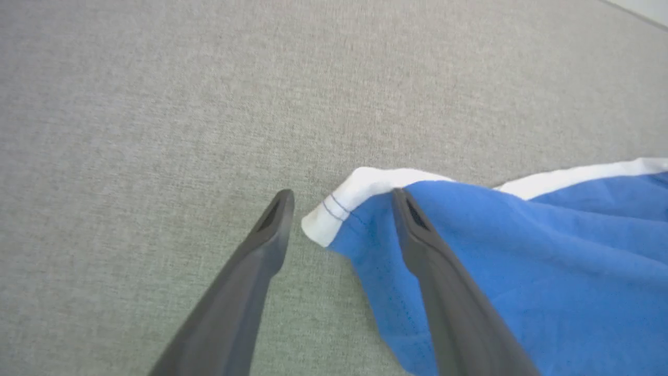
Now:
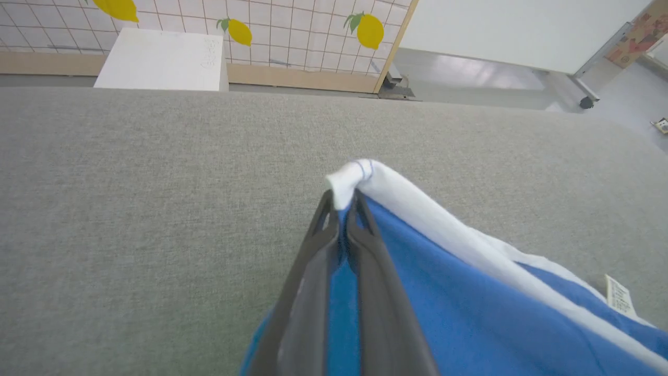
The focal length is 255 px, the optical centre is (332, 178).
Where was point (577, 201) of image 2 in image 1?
out of view
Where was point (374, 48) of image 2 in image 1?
out of view
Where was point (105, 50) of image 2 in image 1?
out of view
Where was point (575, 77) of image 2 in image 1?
out of view
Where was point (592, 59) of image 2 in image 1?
out of view
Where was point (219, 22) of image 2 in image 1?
out of view
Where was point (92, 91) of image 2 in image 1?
out of view
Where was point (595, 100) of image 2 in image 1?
out of view
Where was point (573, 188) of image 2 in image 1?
out of view
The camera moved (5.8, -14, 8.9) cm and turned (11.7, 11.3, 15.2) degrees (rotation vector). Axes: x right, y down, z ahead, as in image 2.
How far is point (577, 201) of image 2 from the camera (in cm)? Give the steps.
In image 1: out of view, so can't triangulate
Estimated depth ≈ 23.5 cm
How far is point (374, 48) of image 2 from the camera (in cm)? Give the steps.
In image 1: out of view, so can't triangulate
Estimated depth ≈ 70.7 cm
